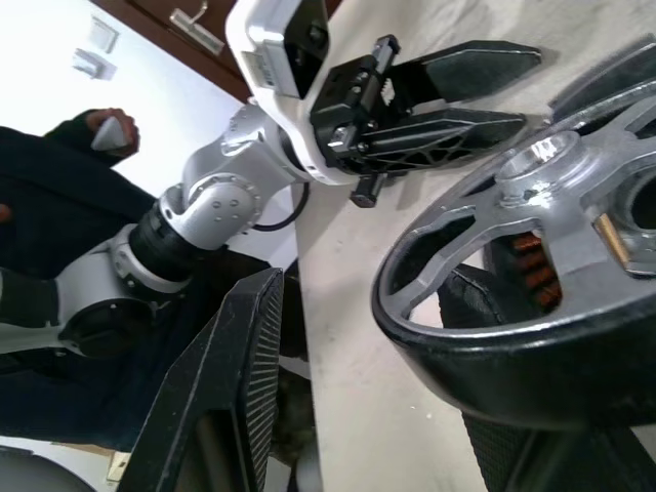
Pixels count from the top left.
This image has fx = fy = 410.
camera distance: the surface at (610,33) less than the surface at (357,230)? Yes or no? yes
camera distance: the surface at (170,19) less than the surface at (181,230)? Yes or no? no
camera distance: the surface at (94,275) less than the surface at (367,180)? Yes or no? no
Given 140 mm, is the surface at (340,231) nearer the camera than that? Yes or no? no
